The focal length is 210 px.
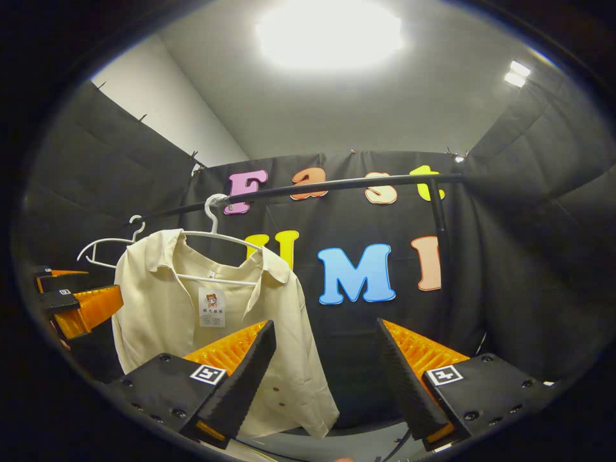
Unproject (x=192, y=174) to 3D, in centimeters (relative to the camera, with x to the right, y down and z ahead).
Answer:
(-90.8, -49.8, 136.5)

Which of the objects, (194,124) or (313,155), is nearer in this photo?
(313,155)

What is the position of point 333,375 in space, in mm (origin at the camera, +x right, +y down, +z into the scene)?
(96, 721, 695)

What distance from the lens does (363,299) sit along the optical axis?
0.835 meters

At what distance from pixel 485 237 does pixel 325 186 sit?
2.791 ft

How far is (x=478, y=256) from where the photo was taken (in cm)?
70.5

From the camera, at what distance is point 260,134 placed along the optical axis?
2.665 metres

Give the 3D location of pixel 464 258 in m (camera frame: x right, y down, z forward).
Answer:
(0.735, 0.148, 0.762)

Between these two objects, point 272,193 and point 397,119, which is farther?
point 397,119

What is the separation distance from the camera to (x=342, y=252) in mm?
951

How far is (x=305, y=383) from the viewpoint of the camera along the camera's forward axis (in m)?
0.350

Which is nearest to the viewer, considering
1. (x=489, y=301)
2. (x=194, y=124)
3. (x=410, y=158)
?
(x=489, y=301)

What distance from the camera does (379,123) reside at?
227.5 cm

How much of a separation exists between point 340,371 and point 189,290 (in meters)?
0.770

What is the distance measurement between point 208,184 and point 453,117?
293.7cm

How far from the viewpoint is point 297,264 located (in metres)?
0.973

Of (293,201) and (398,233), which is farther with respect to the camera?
(293,201)

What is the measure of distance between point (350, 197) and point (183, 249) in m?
0.892

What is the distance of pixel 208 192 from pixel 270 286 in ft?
3.680

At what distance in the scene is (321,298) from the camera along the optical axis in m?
0.876

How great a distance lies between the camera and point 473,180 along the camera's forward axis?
2.589 feet

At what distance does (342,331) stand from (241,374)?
852 millimetres

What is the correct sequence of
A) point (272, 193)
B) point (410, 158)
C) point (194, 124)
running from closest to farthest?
point (272, 193)
point (410, 158)
point (194, 124)
